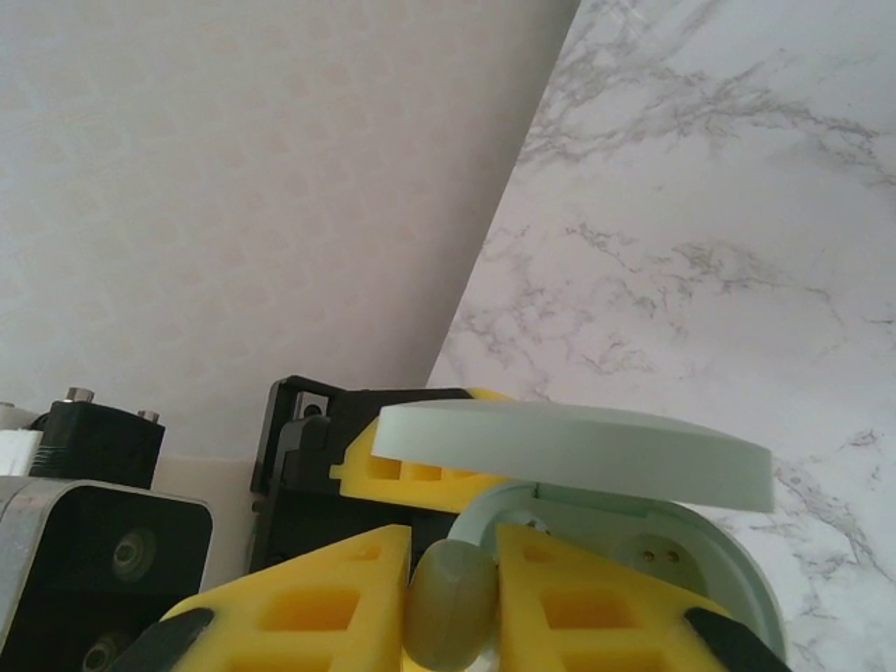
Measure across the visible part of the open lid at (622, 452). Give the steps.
Physical size: about 5.2 cm
Edge pixels: (379, 418), (772, 474)
Size in pixels = sqrt((772 - 379)^2 + (474 - 418)^2) = 397 px
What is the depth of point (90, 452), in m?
0.11
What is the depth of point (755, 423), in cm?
36.7
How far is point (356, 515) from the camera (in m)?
0.15
